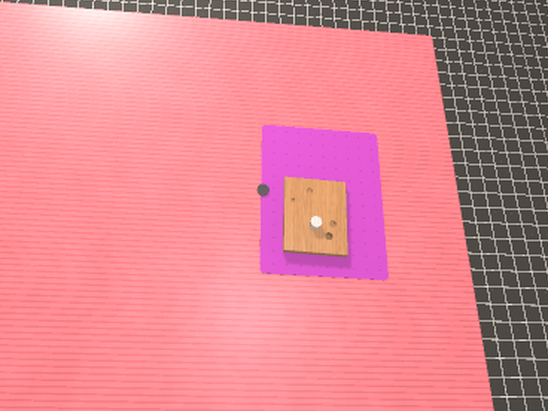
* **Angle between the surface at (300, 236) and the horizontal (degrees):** 0 degrees
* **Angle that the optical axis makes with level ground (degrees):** 67 degrees
